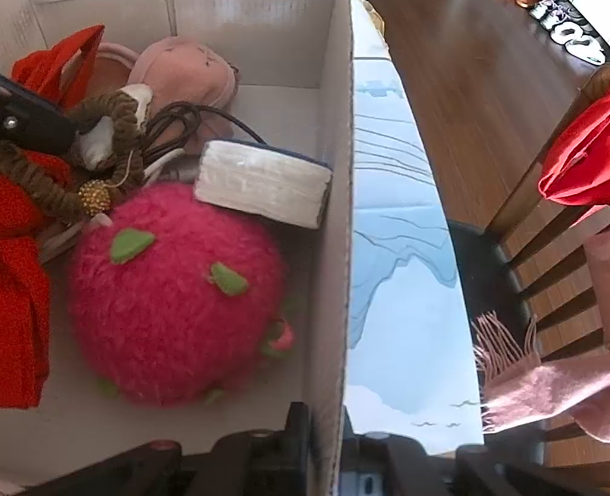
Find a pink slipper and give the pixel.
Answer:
[184, 71]

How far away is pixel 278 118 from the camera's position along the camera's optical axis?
29.3cm

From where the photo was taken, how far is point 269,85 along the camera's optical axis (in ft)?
1.02

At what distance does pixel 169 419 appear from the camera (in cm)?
18.3

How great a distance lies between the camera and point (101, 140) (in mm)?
202

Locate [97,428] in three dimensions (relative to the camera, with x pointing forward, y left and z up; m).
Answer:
(0.180, 0.098, -0.080)

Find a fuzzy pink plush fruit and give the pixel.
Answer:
(178,295)

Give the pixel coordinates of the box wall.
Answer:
(339, 198)

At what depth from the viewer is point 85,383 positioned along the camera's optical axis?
0.625 feet

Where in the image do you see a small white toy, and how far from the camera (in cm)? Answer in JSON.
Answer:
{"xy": [100, 141], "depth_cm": 20.2}

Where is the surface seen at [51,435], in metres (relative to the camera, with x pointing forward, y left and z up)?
(0.177, 0.124, -0.084)

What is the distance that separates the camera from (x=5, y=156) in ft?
0.56

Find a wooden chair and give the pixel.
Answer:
(553,234)

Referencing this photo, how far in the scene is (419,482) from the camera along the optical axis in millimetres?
69

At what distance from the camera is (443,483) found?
70mm

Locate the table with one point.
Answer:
[402, 307]
